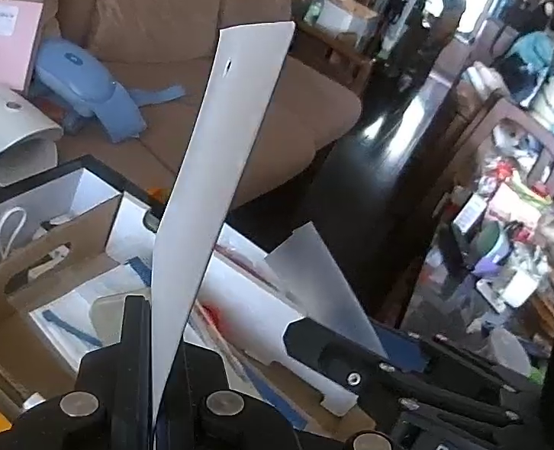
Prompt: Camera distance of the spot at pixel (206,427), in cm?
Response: About 7.9 cm.

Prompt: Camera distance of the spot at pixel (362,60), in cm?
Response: About 192.1 cm.

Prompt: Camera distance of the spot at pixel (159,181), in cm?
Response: About 84.6 cm.

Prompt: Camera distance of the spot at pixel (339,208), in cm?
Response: About 225.8 cm.

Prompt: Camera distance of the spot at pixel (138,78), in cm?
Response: About 108.3 cm.

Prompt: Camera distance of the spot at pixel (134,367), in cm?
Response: About 8.8 cm.

